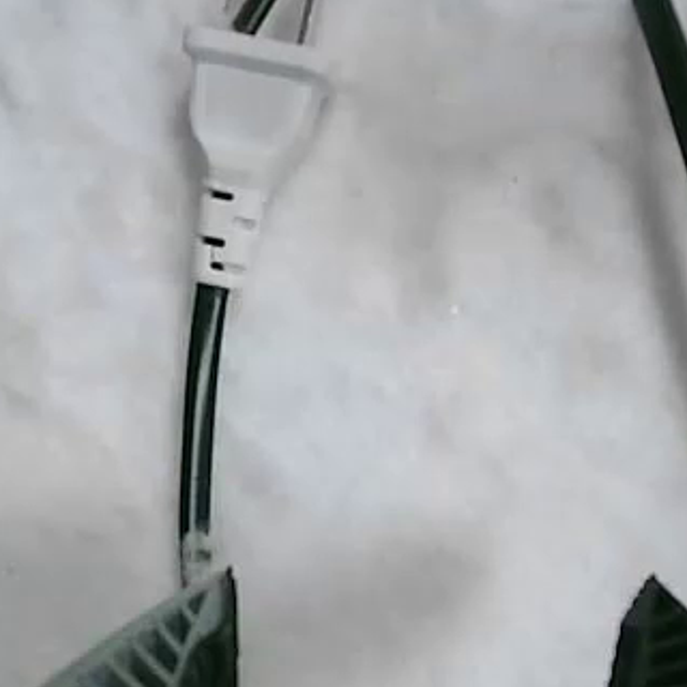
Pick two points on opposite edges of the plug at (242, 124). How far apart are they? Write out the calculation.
Actual size ≈ 1.9 cm
Opposite edges: (191, 127), (315, 121)
Apparent size = √((315 - 191)² + (127 - 121)²) = 124 px
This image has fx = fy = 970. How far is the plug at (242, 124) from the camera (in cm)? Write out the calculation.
Distance from the camera = focal length × actual size / apparent size = 970 × 1.9 / 124 = 14.9 cm
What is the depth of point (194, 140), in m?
0.158
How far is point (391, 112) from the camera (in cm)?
15.2
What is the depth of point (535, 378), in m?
0.148
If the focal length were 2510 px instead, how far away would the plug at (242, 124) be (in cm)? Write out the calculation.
Distance from the camera = focal length × actual size / apparent size = 2510 × 1.9 / 124 = 38.5 cm
